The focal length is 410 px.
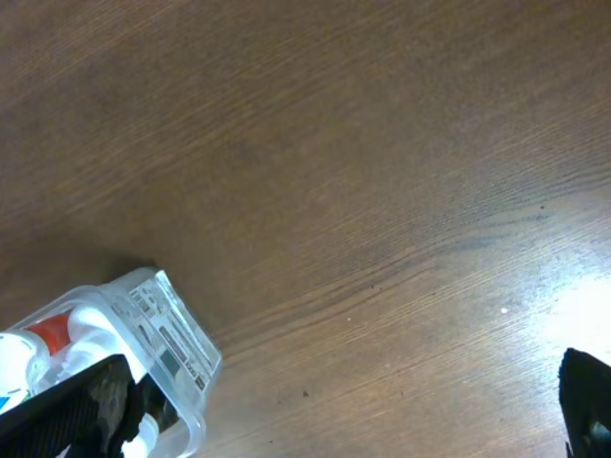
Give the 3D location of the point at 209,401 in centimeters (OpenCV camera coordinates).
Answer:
(-8.7, 15.7, 38.1)

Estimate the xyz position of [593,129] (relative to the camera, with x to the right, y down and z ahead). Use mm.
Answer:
(225, -78, 306)

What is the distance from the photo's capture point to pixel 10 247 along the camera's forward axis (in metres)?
0.37

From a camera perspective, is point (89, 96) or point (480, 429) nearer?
point (89, 96)

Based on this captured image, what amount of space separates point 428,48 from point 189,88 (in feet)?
0.61

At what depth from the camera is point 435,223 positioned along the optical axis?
0.33 metres

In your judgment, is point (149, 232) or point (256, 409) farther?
point (256, 409)

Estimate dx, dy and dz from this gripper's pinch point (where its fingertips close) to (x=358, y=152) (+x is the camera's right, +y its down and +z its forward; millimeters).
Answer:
(36, -96, 231)

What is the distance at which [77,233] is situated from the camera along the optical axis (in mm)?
359

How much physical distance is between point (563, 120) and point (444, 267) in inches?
5.80

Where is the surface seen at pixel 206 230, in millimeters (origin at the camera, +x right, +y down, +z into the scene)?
(-81, 2, 349)

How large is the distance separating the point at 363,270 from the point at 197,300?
5.69 inches

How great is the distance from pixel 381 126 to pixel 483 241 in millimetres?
125

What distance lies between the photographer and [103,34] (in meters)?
0.33

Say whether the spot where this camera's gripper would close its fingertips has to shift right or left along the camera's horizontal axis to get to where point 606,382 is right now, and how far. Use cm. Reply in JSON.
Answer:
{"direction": "right", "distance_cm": 5.1}

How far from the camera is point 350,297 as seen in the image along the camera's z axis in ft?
1.15

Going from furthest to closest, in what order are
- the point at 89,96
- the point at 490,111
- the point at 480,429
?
the point at 480,429, the point at 89,96, the point at 490,111

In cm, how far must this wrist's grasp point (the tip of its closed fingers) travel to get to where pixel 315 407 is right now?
30.7

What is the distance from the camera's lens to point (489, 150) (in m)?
0.32

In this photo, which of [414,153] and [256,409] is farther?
[256,409]

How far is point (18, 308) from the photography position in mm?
378

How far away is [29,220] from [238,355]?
0.690ft

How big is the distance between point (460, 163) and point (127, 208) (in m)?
0.27

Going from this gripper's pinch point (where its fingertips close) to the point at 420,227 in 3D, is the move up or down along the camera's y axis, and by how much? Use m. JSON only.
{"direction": "up", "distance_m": 0.036}

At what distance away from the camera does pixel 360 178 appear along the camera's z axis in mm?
329

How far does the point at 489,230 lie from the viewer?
329 millimetres

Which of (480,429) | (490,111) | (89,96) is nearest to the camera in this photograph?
(490,111)
